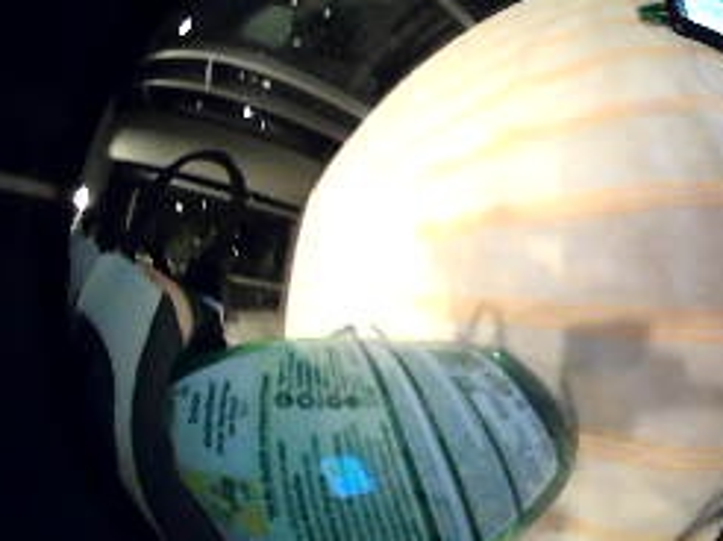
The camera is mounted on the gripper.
Comparing pixel <354, 139> with pixel <627, 110>, the nearer to the camera is pixel <627, 110>.
The Euclidean distance from pixel <551, 169> to pixel <554, 280> measures 3 inches.
The z-distance from the camera to pixel <554, 280> is 4 inches.
From the viewpoint of this photo, pixel <551, 169> is 4 inches away.
